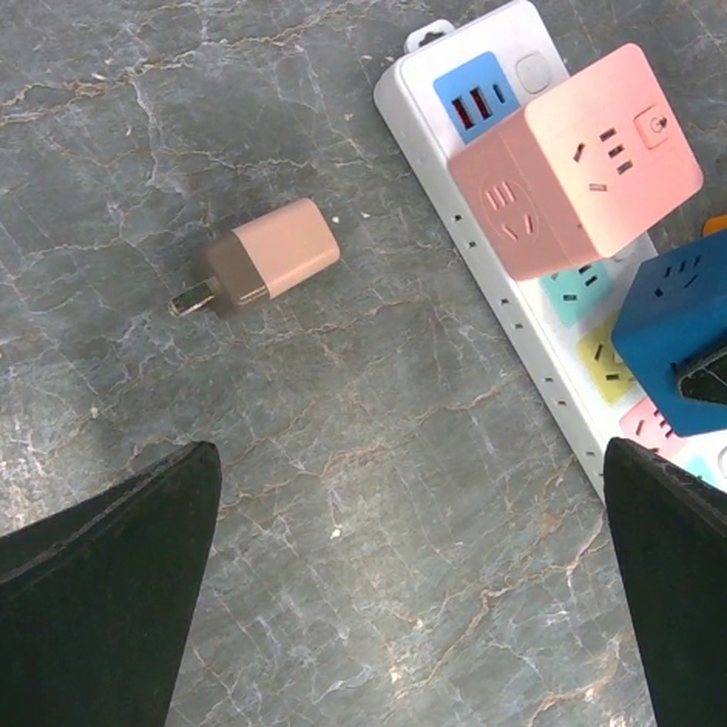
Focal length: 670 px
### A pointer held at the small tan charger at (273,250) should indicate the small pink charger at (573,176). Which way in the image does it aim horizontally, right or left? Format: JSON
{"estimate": "right"}

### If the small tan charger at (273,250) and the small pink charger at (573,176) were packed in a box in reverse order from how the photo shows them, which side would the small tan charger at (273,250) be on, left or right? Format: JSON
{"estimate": "right"}

